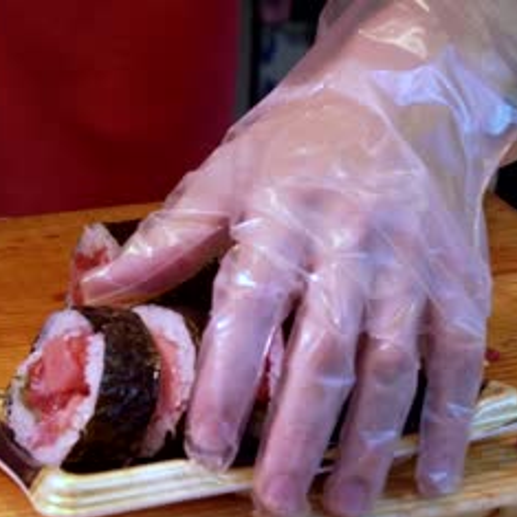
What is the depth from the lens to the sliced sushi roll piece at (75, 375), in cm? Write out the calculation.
Opposite edges: (83, 306), (83, 472)
Real size across the line of sight ≈ 5.4 cm
Size in pixels = 472 - 306 = 166 px
Focal length ≈ 2470 px
Depth = focal length · real size / size in pixels = 2470 · 5.4 / 166 = 80.3 cm
